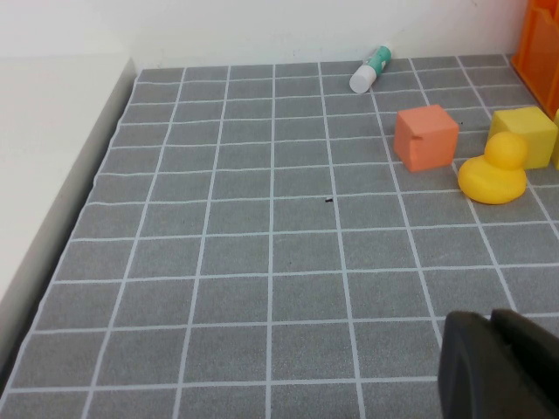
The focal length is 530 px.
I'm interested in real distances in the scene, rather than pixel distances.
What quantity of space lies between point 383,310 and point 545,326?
90mm

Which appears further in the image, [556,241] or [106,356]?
[556,241]

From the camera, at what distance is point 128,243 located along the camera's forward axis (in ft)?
1.227

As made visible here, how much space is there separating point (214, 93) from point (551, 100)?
1.012 ft

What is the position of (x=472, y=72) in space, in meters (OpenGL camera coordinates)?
(0.197, 0.146, -0.535)

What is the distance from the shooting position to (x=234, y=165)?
1.437 ft

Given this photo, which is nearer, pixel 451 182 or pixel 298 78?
pixel 451 182

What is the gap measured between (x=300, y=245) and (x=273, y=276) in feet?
0.108

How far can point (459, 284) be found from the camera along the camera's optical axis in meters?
0.328

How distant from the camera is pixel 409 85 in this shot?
523 mm

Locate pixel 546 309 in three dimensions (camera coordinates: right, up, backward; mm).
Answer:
(157, -54, -310)

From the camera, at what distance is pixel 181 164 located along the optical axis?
44.4 centimetres

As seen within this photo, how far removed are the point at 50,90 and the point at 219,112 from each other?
0.181m

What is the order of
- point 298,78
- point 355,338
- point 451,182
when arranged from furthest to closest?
1. point 298,78
2. point 451,182
3. point 355,338

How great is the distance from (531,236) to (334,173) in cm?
14.8

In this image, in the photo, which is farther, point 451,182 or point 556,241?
point 451,182

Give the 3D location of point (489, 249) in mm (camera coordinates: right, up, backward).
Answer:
(140, -22, -349)

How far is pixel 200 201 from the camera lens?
40.5 centimetres

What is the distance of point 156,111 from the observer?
51.5cm

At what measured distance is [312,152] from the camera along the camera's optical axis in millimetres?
446

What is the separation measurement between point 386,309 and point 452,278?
0.163 ft

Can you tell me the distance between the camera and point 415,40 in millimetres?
560

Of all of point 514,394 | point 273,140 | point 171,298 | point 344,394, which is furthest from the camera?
point 273,140
